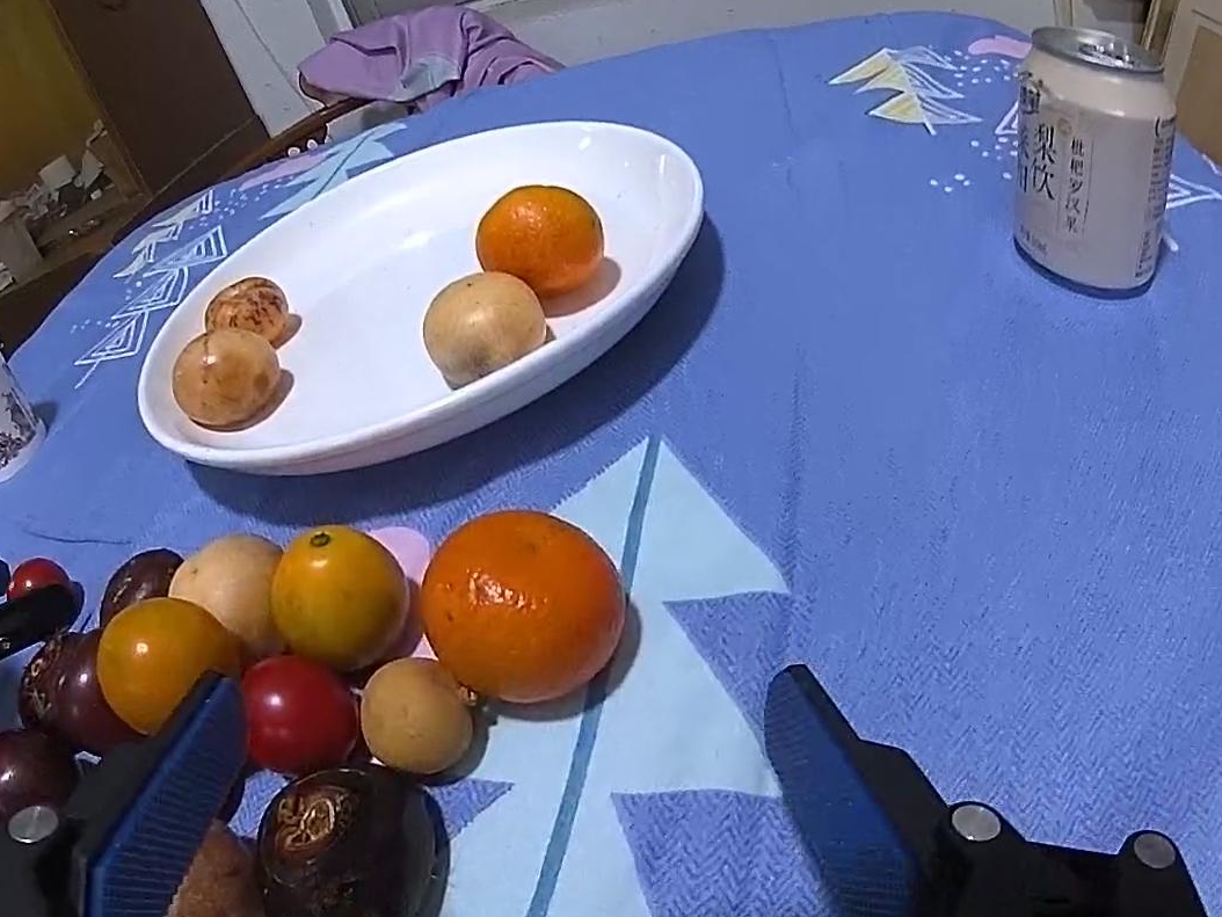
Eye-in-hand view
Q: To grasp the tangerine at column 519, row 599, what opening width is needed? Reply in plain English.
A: Width-wise, the tangerine at column 519, row 599 comes in at 45 millimeters.
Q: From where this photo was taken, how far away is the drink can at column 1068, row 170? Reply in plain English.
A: The picture puts the drink can at column 1068, row 170 at a depth of 171 millimeters.
